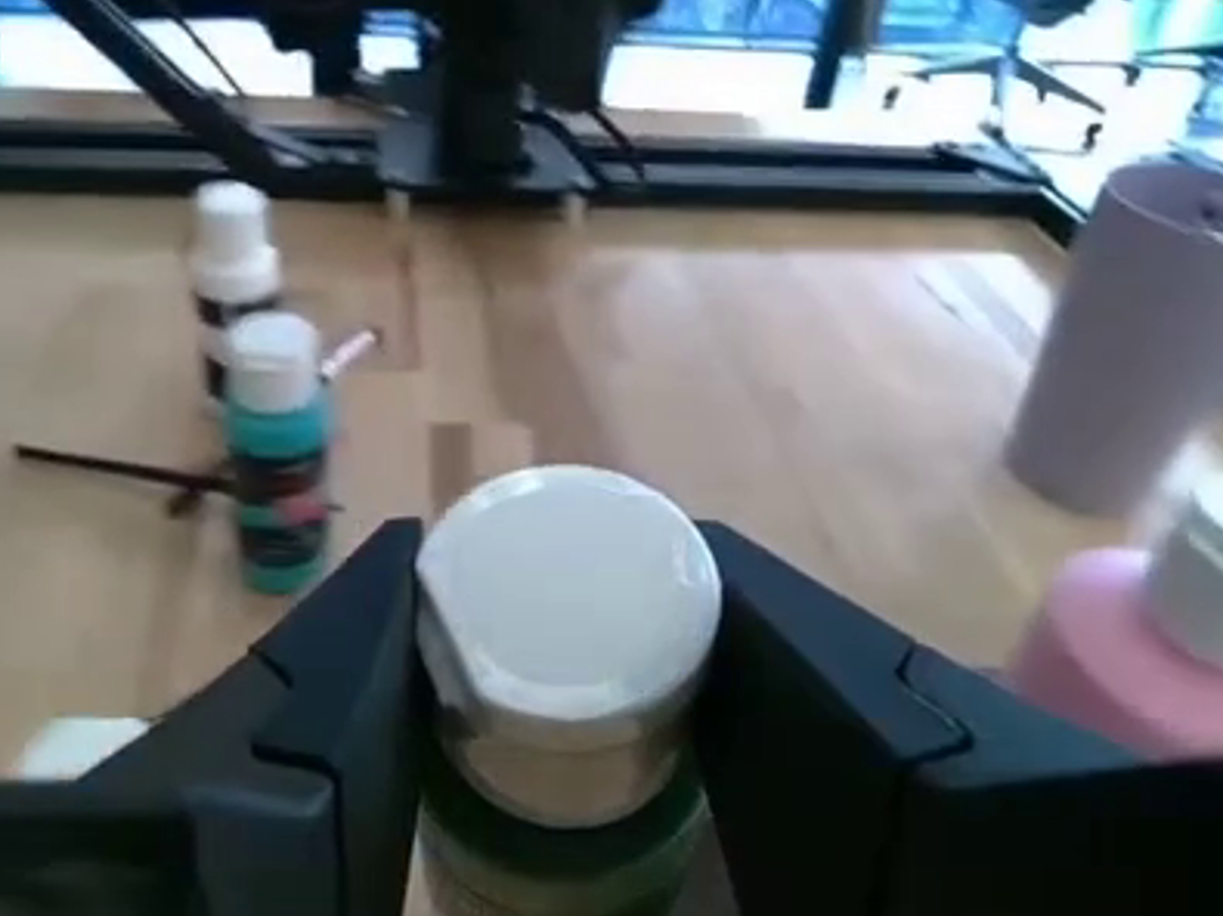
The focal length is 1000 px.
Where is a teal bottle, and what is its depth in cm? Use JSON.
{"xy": [277, 394], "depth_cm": 31.2}
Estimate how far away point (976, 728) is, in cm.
6.1
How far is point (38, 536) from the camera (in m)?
0.37
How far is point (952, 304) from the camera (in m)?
0.56
